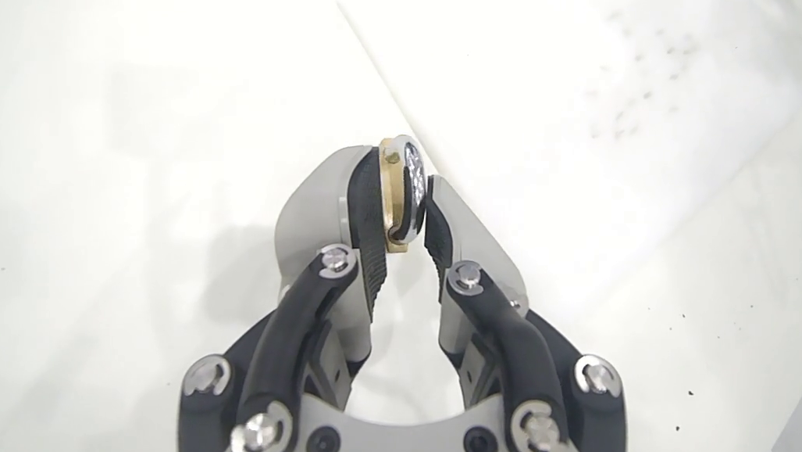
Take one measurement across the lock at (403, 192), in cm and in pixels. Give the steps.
Physical size ~ 3.7 cm
Endpoints: (400, 135), (407, 245)
Size in pixels = sqrt((407 - 400)**2 + (245 - 135)**2) = 110 px
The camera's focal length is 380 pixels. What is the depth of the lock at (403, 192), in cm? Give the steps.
Depth = focal length * physical size / size in pixels = 380 * 3.7 / 110 = 12.8 cm
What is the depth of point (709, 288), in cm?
22.6
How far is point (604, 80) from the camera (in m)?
0.224
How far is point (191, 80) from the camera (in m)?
0.161
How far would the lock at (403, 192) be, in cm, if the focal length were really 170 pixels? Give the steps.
Depth = focal length * physical size / size in pixels = 170 * 3.7 / 110 = 5.7 cm
